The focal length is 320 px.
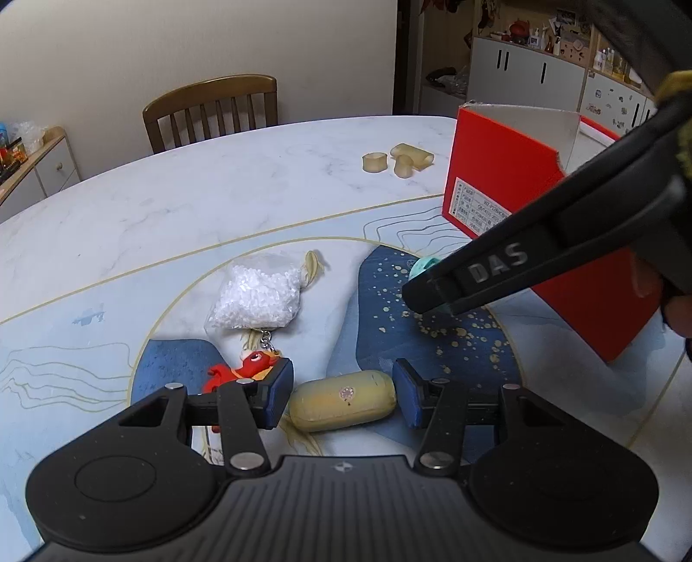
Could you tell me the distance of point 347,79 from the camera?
3.524 feet

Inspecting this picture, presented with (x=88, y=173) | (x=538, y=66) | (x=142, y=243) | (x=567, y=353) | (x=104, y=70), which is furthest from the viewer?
(x=538, y=66)

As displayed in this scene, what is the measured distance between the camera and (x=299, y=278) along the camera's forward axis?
0.224m

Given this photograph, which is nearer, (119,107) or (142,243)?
(142,243)

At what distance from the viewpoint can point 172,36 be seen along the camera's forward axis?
70.2cm

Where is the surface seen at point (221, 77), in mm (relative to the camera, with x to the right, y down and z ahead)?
(-395, -692, 843)

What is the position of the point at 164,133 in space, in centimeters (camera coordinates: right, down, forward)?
(-59.6, -51.9, 87.6)

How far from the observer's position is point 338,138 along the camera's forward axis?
1.443 feet

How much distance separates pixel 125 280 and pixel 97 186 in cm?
28.8

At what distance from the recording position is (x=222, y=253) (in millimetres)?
258

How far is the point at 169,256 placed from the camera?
0.258 meters

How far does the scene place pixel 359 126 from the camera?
480 mm

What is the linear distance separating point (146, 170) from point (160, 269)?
0.835 feet

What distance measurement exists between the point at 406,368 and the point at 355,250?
147 millimetres

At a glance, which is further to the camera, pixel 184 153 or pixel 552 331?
pixel 184 153

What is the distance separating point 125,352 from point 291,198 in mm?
214

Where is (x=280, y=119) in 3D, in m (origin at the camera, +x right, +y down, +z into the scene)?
(-0.235, -0.638, 1.093)

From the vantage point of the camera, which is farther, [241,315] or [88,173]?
[88,173]

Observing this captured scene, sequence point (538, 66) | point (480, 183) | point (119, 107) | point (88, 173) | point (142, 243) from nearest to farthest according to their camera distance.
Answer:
point (480, 183), point (142, 243), point (119, 107), point (88, 173), point (538, 66)

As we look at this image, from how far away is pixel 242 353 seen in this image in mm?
190

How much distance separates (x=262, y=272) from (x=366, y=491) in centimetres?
18.4

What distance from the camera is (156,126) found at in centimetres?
81.5

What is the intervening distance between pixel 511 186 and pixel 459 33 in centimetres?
294.4
